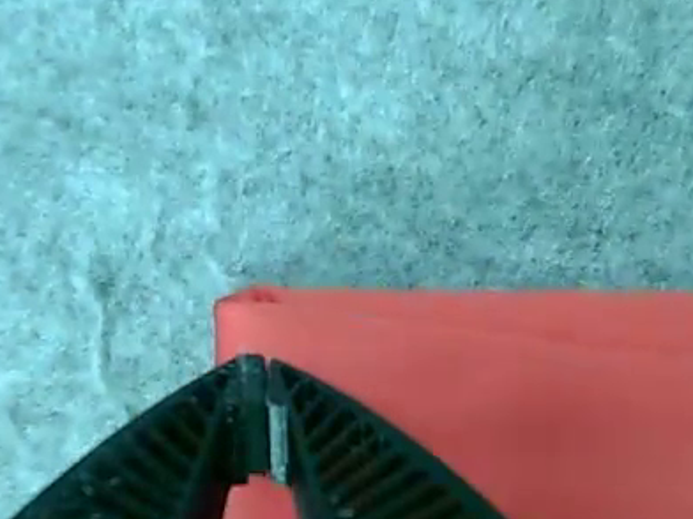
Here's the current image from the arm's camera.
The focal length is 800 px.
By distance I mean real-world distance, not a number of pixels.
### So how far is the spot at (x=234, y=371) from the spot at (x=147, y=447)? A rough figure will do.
2 cm

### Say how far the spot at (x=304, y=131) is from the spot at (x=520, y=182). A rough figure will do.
4 cm

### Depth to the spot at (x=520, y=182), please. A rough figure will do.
15 cm

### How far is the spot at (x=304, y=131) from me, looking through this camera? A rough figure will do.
14 cm

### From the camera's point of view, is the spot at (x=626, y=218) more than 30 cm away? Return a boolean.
False

